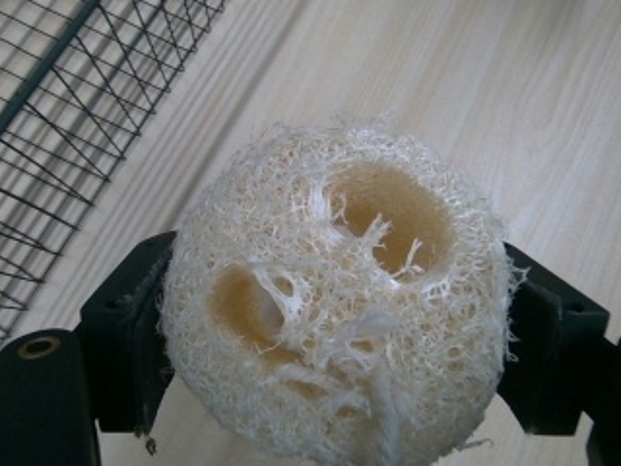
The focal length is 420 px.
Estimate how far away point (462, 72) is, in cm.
21.7
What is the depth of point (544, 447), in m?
0.179
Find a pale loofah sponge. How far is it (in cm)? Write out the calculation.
Position in the image: (342, 280)
Opposite edges: (168, 272), (505, 314)
Span in the image = √((505 − 168)² + (314 − 272)²) = 340 px
True span ≈ 5.8 cm
Distance from the camera = focal length × true span ÷ span in the image = 420 × 5.8 ÷ 340 = 7.2 cm
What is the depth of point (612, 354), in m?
0.066
